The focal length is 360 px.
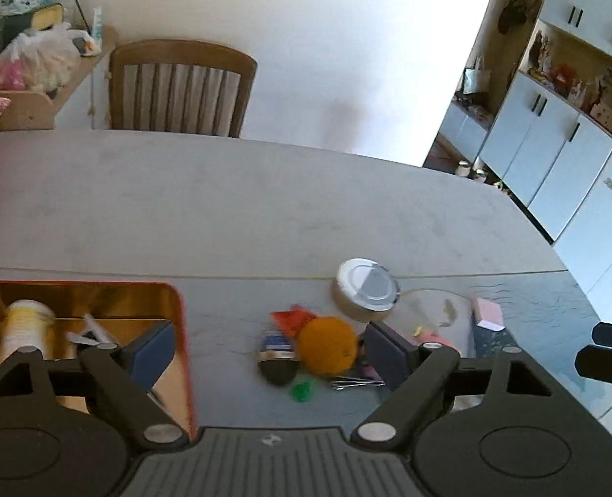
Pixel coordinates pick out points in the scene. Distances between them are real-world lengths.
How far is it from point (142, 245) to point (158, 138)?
247mm

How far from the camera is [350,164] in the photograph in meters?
0.644

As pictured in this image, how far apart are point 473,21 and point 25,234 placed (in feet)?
5.069

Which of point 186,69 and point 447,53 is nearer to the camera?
point 186,69

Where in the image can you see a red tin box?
(183,353)

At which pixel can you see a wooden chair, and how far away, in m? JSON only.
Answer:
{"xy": [176, 90], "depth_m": 1.032}

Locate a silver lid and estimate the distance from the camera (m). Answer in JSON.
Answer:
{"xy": [367, 287], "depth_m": 0.398}

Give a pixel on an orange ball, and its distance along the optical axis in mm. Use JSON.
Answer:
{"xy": [328, 345], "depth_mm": 304}

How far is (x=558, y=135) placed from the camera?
191.2 cm

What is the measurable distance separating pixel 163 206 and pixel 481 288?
459 millimetres

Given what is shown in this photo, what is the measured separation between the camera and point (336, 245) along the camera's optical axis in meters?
0.473

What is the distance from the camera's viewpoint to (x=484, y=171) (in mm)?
2667

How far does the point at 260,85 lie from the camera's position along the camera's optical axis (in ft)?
3.811

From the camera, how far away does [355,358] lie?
0.316m

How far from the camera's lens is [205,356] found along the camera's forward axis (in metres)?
0.311

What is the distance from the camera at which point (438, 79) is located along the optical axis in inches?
51.06

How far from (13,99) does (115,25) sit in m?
0.626

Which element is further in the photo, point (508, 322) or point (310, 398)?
point (508, 322)

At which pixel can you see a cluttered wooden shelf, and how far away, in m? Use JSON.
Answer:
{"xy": [24, 107], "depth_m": 0.448}

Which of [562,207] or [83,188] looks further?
[562,207]

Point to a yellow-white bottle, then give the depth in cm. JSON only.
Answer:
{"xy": [23, 328], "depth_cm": 21.4}

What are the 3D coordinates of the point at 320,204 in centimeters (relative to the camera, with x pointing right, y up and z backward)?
(2.2, 6.4, -52.9)

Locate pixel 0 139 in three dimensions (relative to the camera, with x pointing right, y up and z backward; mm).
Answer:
(-516, 185, -436)
